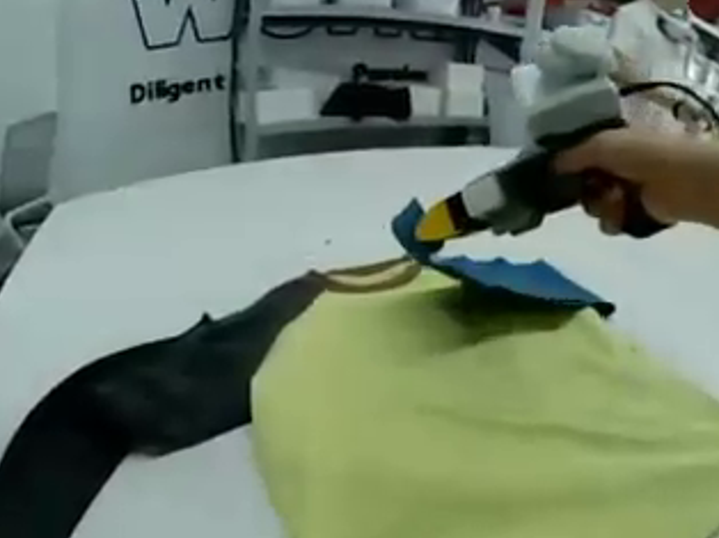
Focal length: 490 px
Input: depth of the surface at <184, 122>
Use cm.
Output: The surface at <184, 122> lies at roughly 249.7 centimeters from the camera.
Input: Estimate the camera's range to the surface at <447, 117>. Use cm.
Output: Looking through the camera, the surface at <447, 117> is about 248.1 centimeters away.
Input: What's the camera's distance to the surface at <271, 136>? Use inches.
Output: The z-distance from the camera to the surface at <271, 136> is 100.7 inches.
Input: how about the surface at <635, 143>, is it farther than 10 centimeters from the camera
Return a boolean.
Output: True
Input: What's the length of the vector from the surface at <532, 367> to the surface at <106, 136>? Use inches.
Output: The surface at <532, 367> and the surface at <106, 136> sit about 103.2 inches from each other.
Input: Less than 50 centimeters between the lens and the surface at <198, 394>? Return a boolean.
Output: True
